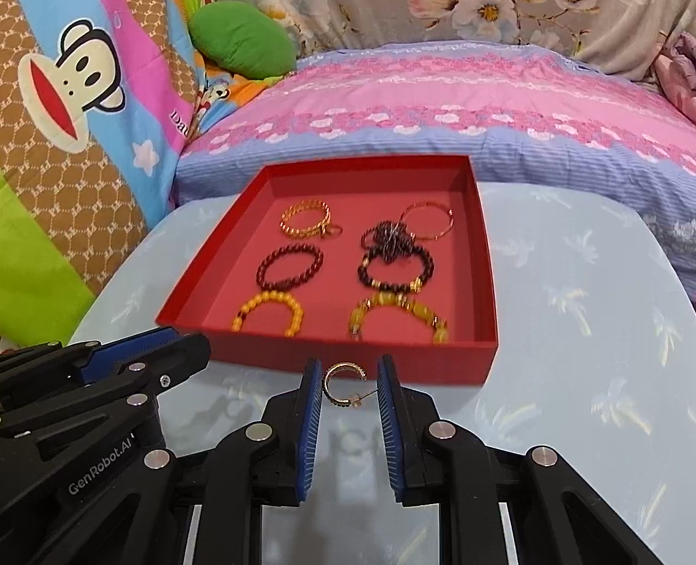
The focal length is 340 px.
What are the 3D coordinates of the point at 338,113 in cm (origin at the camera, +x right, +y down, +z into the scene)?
(-1.6, -28.4, 51.7)

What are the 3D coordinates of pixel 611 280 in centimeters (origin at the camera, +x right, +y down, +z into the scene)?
(23.5, -0.2, 23.4)

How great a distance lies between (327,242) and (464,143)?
0.22 metres

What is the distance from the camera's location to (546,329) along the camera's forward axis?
0.719ft

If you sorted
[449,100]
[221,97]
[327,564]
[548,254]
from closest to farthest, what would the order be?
1. [327,564]
2. [548,254]
3. [449,100]
4. [221,97]

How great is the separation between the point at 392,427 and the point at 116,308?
0.37m

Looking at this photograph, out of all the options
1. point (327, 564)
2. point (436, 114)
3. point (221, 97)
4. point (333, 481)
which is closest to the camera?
point (327, 564)

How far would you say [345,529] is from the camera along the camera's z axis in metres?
0.15

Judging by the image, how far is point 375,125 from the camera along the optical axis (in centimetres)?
45.6

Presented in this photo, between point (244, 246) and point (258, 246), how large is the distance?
16mm

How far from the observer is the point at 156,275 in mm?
351

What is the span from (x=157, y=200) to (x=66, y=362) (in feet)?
1.40

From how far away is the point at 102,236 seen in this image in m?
0.36

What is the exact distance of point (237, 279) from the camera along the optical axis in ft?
1.04

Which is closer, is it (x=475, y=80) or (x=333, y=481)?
(x=333, y=481)

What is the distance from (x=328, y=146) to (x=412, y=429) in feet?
1.36

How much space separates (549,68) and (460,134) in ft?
2.07

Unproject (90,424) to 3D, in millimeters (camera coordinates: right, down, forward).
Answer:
(-68, 37, 63)

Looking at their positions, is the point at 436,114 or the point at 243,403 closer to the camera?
the point at 243,403

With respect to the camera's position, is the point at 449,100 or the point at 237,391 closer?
the point at 237,391

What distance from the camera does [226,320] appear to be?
282mm

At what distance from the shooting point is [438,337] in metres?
0.23

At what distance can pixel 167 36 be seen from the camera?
18.52 inches
